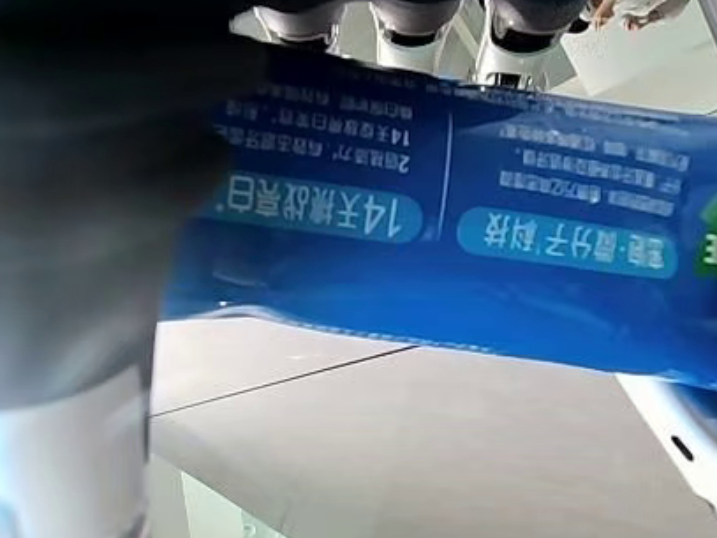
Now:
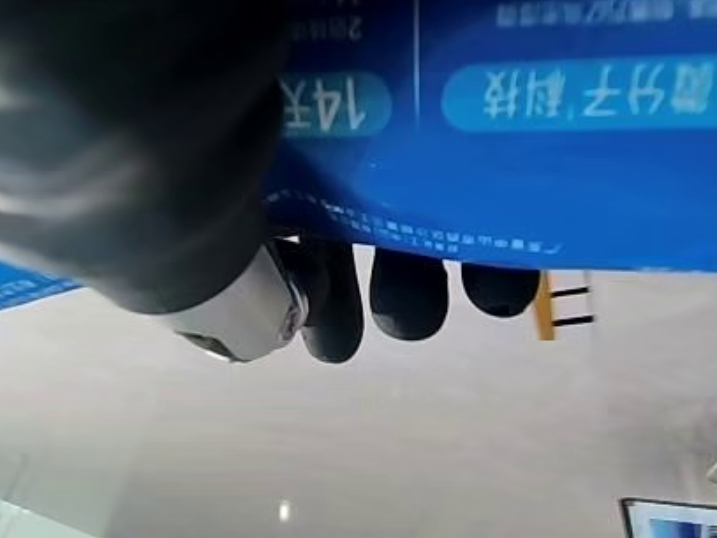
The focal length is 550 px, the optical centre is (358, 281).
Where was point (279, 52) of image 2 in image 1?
on the gripper
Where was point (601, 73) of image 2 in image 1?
moved
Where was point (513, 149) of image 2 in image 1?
moved
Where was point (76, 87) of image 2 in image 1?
on the gripper
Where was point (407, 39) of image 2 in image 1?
moved
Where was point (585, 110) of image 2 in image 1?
moved
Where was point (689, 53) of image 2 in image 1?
moved
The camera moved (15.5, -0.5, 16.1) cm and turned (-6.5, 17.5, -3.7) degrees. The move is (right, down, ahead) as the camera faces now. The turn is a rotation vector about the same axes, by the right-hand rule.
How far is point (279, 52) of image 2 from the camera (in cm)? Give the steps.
Same point in image 1: it moves with the camera, so can't triangulate
Depth by eye ≈ 6.8 cm
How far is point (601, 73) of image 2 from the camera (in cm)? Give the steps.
Same point in image 1: it moved, so can't triangulate
Depth by eye ≈ 7.9 cm
